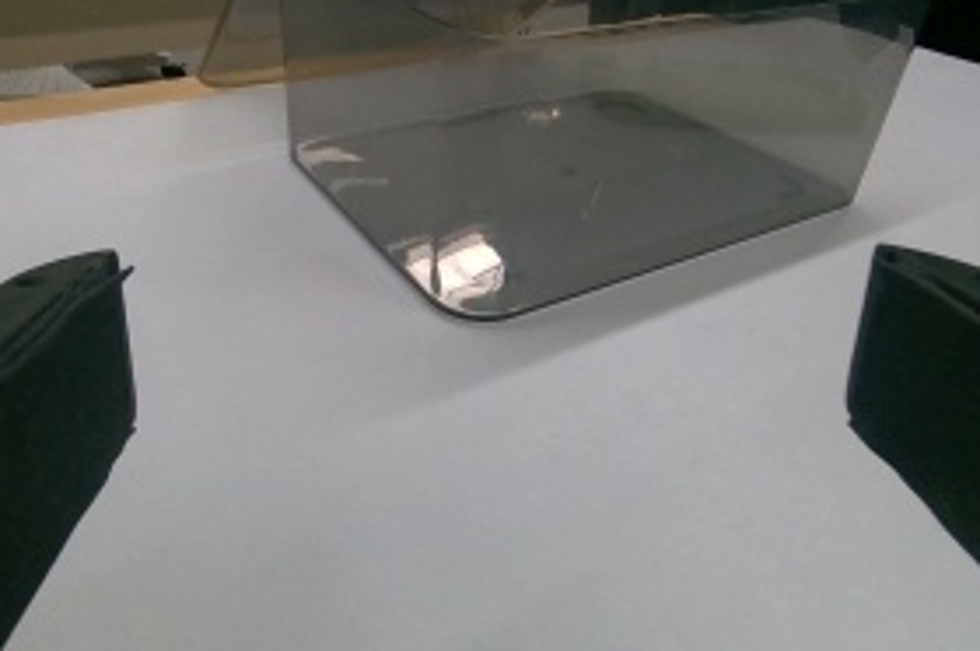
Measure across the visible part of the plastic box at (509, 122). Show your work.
True size ≈ 25.5 cm
Opposite edges: (287, 131), (885, 107)
Size in pixels = √((885 - 287)² + (131 - 107)²) = 598 px
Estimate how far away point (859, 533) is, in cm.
18.9
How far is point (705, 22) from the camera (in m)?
0.237
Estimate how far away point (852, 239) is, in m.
0.319
